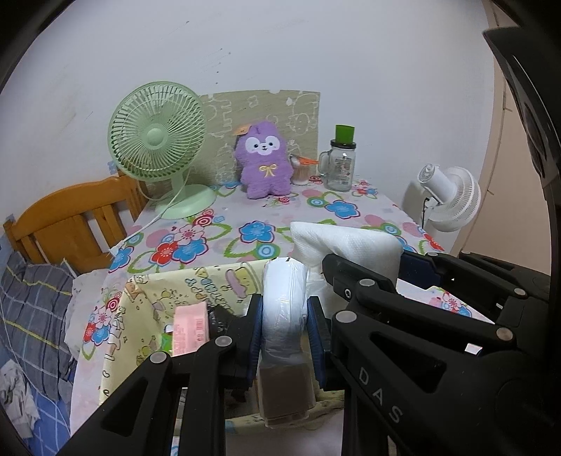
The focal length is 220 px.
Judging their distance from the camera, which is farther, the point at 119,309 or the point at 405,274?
the point at 119,309

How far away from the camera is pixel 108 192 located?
0.51 meters

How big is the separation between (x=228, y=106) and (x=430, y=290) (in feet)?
2.19

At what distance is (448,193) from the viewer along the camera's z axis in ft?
2.11

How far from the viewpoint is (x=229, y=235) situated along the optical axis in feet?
1.42

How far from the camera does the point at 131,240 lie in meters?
0.42

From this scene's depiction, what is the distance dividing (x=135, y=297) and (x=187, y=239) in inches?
9.67

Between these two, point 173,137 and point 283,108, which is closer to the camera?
point 173,137

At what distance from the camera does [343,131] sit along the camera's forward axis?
50.8 centimetres

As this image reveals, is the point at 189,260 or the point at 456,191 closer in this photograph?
the point at 189,260

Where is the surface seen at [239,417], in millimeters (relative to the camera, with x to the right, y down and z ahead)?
(-29, 115, 108)

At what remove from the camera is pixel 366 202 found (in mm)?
557

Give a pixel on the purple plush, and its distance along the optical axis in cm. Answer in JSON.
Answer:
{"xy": [264, 160], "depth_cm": 52.7}

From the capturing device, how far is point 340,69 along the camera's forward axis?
496mm

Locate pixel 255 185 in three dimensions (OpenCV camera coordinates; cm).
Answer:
(-7.1, -15.5, 54.0)

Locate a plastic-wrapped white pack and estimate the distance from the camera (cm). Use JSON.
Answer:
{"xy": [283, 309], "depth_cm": 10.8}

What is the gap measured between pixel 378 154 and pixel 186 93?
0.68 m

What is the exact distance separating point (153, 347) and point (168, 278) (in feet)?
0.29

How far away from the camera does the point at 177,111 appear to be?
0.33 metres

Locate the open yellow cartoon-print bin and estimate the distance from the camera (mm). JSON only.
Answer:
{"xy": [196, 281], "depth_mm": 214}
